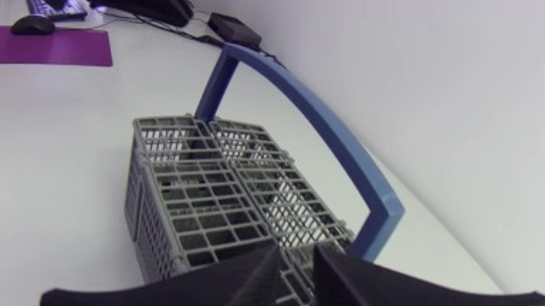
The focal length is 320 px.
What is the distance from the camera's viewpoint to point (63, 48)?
0.587m

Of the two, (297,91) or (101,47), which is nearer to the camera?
(297,91)

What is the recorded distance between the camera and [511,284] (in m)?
0.475

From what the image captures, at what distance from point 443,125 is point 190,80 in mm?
562

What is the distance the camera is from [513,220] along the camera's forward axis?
0.490 meters

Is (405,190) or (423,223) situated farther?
(405,190)

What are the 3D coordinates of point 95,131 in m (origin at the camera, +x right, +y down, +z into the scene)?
(-0.262, -0.035, 0.427)

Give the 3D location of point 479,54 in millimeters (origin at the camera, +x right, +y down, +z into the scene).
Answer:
(419, -211, 545)

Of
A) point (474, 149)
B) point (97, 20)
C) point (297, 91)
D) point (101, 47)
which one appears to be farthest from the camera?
point (97, 20)

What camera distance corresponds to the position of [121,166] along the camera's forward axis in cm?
39.3

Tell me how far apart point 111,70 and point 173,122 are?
40.8 cm

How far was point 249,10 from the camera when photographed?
123.9 centimetres

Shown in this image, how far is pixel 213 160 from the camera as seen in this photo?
0.896ft

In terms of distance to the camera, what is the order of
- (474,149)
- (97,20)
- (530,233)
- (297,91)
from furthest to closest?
(97,20) → (474,149) → (530,233) → (297,91)

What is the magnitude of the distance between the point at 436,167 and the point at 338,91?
1.147ft

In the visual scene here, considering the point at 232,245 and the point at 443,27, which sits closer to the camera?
the point at 232,245

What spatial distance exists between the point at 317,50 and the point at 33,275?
2.932ft

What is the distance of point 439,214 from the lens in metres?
0.625

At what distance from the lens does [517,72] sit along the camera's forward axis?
0.481 m

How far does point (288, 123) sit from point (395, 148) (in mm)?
258

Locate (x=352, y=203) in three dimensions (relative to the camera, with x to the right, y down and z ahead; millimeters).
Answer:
(137, 86, 537)

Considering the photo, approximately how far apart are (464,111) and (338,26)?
0.444 metres

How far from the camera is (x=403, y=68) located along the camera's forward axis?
0.698 m
